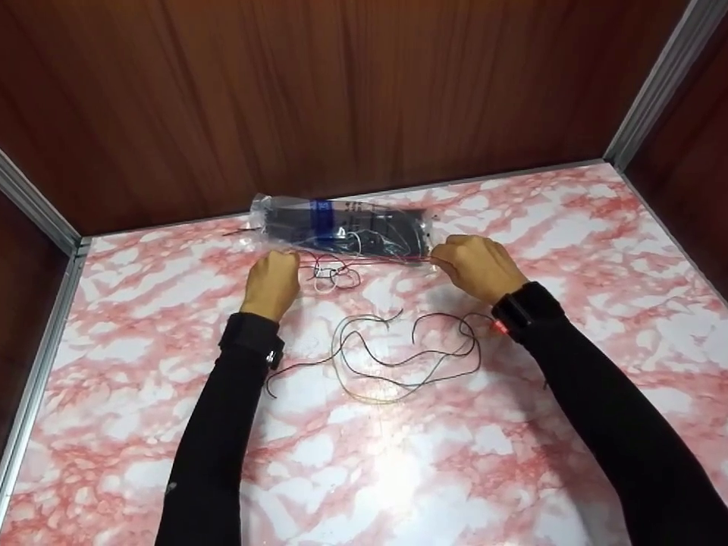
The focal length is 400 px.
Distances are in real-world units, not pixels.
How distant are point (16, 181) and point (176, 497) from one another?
2.189ft

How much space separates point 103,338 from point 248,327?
34.7 centimetres

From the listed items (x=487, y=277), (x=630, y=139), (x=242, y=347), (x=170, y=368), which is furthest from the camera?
(x=630, y=139)

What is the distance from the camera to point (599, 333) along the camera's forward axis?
65.5 cm

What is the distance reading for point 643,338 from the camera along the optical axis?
2.137ft

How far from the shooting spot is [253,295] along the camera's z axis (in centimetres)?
55.7

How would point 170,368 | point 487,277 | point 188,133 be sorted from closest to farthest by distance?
1. point 487,277
2. point 170,368
3. point 188,133

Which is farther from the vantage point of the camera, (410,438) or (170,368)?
(170,368)

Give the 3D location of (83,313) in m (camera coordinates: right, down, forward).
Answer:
(-0.521, 0.074, 0.694)

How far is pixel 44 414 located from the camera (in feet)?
1.927

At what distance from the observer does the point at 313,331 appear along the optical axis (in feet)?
2.174

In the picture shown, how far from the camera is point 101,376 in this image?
622 mm

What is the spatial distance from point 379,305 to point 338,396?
17.2 centimetres

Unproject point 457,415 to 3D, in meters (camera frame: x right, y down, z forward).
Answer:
(0.132, 0.204, 0.585)

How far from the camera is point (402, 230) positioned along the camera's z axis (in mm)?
732

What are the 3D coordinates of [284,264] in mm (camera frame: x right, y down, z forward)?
(-117, -13, 574)

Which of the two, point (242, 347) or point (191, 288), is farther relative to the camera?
point (191, 288)

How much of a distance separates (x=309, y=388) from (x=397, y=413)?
137 millimetres

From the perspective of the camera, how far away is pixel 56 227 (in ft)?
2.546

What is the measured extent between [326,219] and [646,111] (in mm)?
645

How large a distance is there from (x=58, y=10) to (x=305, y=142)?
408 millimetres

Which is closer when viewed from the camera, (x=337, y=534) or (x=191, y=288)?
(x=337, y=534)

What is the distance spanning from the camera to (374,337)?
2.153 ft
